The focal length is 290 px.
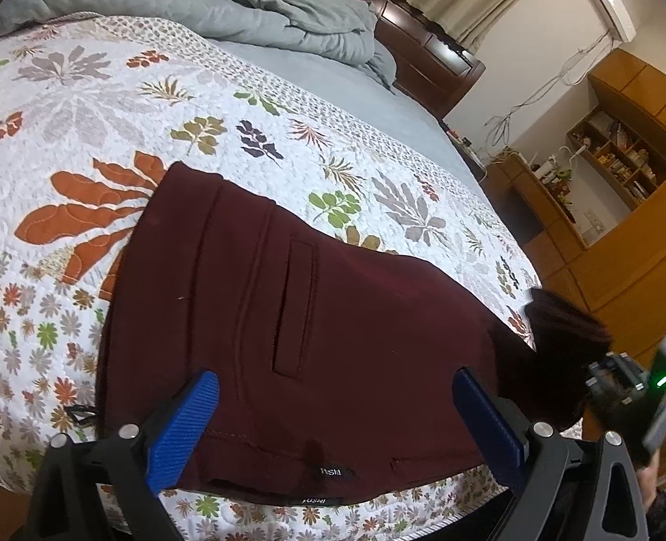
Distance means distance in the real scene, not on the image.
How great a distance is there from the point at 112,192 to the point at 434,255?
39.5 cm

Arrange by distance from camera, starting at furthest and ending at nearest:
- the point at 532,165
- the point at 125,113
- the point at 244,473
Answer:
the point at 532,165 > the point at 125,113 > the point at 244,473

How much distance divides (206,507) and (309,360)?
11.1 cm

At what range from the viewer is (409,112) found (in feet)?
3.800

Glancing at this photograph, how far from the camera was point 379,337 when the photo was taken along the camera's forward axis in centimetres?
21.9

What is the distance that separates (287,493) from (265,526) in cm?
3.9

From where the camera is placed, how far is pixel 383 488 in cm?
14.6

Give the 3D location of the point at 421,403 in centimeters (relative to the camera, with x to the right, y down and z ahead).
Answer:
(7.2, 10.7, 20.9)

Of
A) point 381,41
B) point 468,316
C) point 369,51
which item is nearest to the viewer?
point 468,316

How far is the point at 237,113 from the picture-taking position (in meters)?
0.344

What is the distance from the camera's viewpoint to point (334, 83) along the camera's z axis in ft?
2.527

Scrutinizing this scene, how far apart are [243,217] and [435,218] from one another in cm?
40.1

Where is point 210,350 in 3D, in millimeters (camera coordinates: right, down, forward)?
(-62, 40, 133)

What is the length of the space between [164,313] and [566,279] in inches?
76.62

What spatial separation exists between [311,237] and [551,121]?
9.140 feet

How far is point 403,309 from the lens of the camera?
254 mm

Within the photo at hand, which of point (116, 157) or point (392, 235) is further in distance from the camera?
point (392, 235)

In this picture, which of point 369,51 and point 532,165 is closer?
point 369,51

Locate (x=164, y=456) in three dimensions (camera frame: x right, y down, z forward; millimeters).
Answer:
(-46, 50, 56)

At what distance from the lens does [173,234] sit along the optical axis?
15.0cm

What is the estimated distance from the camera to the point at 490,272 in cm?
51.6

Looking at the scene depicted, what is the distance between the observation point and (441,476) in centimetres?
17.8

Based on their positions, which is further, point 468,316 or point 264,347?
point 468,316
